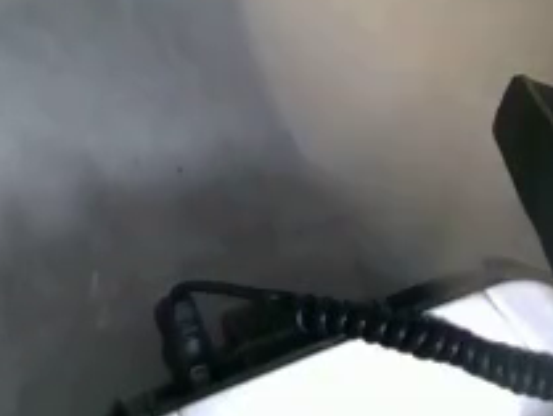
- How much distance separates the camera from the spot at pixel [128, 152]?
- Roughly 0.663m.
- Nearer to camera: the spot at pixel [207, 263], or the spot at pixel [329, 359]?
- The closer one is the spot at pixel [329, 359].
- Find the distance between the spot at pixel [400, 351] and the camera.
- Around 0.444m.
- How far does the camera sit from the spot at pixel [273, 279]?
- The depth is 0.695m.
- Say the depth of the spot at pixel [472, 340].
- 0.445m, roughly.
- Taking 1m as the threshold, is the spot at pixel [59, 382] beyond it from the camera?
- No.
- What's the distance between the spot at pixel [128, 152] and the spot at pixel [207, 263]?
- Roughly 0.107m.
